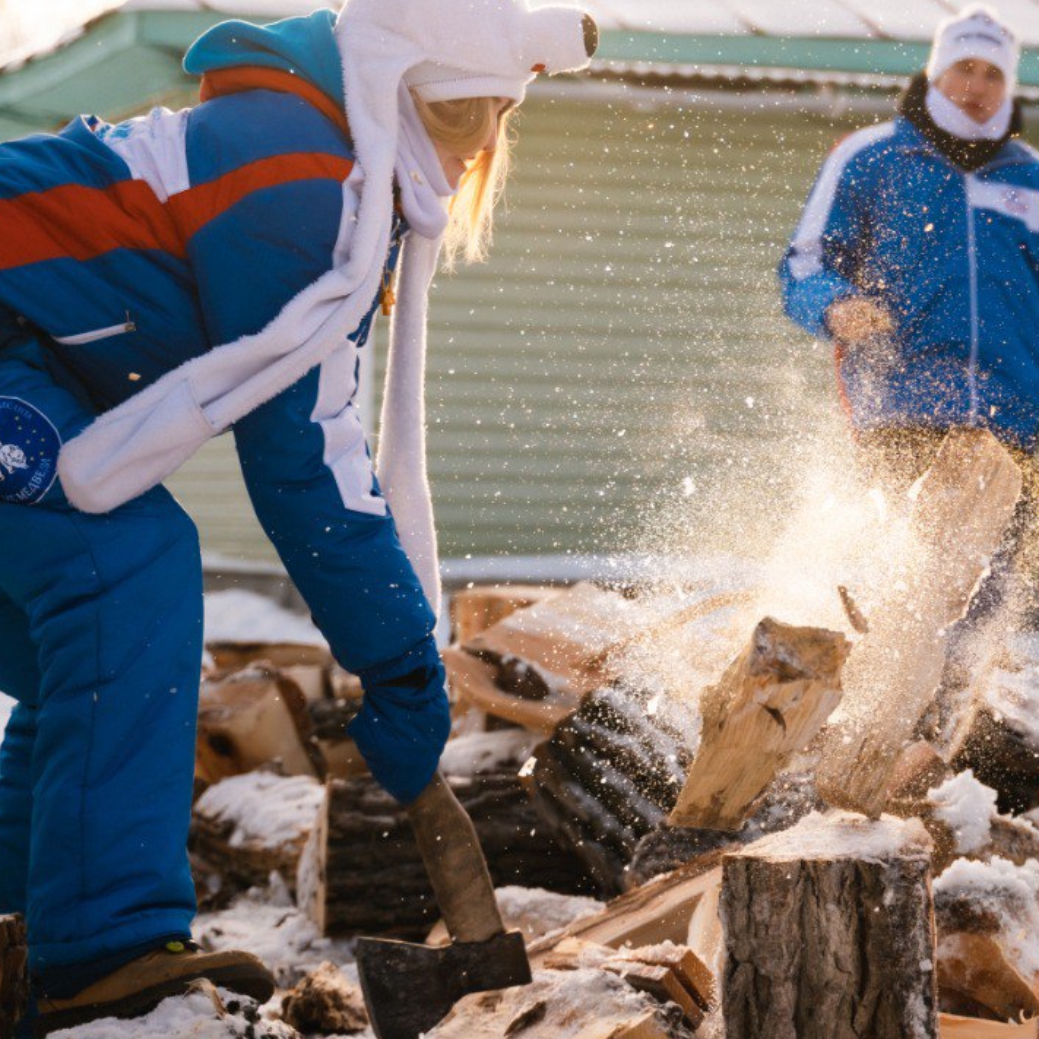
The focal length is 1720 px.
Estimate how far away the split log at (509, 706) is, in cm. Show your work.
Opposite edges: (442, 654), (569, 714)
Real size ≈ 34.9 cm
Size in pixels = √((569 - 442)² + (714 - 654)²) = 140 px
Depth = focal length × real size / size in pixels = 1720 × 34.9 / 140 = 428.8 cm
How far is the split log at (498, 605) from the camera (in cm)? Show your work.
Opposite edges: (453, 642), (553, 587)
Real size ≈ 33.9 cm
Size in pixels = √((553 - 453)² + (642 - 587)²) = 114 px
Depth = focal length × real size / size in pixels = 1720 × 33.9 / 114 = 511.5 cm
